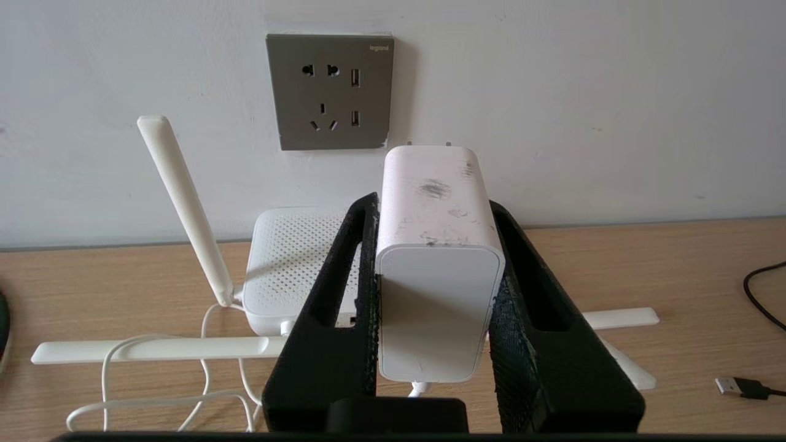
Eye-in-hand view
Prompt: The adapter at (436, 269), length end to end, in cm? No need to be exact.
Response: Estimated 7 cm.

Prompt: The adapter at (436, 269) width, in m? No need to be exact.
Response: About 0.03 m, judging by the image.

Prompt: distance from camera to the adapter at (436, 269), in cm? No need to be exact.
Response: 9 cm or so.

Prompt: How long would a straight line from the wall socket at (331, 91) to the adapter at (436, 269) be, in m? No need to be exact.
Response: approx 0.23 m

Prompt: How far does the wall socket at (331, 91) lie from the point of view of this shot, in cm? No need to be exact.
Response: Estimated at 29 cm.

